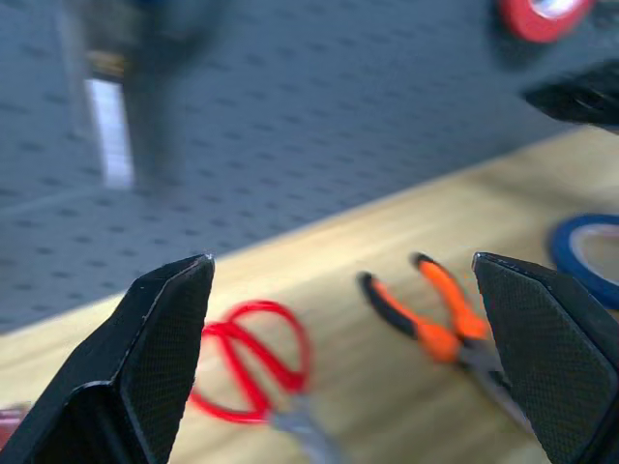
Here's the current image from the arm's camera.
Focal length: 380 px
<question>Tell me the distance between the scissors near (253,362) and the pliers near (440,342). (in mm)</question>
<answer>125</answer>
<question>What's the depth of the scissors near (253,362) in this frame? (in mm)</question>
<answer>259</answer>
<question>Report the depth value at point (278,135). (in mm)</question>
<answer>291</answer>
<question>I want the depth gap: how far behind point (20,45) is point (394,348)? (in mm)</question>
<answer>71</answer>
